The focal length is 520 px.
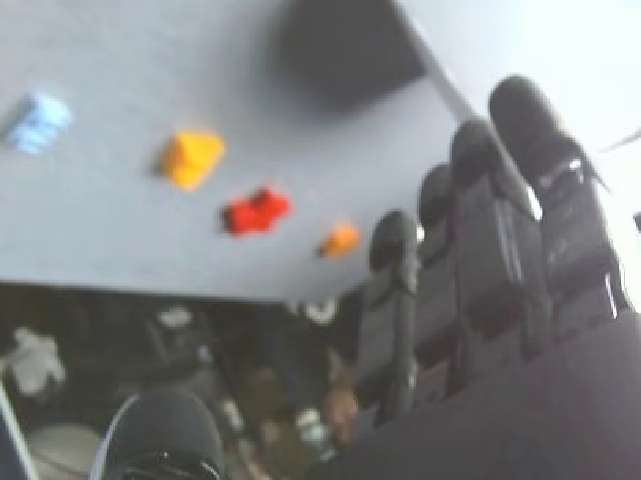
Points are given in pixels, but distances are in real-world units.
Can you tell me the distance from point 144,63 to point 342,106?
0.16 m

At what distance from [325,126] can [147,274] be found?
23.0 cm

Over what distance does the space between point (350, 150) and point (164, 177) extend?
16.7cm

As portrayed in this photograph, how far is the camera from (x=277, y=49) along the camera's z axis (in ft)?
1.13

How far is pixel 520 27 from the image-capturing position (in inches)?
9.09

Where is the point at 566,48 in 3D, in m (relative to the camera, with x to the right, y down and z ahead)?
(0.105, -0.082, 0.221)

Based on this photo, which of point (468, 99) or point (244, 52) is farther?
point (244, 52)

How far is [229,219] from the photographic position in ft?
1.67

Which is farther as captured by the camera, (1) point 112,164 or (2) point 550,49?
(1) point 112,164

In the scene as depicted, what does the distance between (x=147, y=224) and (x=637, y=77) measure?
14.62 inches

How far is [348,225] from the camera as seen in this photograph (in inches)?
25.87

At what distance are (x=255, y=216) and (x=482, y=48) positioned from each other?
0.980 feet

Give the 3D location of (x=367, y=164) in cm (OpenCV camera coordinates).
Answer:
(4.8, -7.5, 53.4)

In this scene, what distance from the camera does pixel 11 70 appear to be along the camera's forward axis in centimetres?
28.3

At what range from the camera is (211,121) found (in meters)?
0.38

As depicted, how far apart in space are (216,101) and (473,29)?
0.593 ft

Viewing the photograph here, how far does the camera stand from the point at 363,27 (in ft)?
1.18

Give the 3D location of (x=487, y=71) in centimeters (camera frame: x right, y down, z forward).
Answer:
(7.4, -7.5, 23.3)

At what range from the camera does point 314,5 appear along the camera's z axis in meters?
0.33

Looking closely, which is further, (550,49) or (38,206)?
(38,206)

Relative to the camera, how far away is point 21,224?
38.6 cm
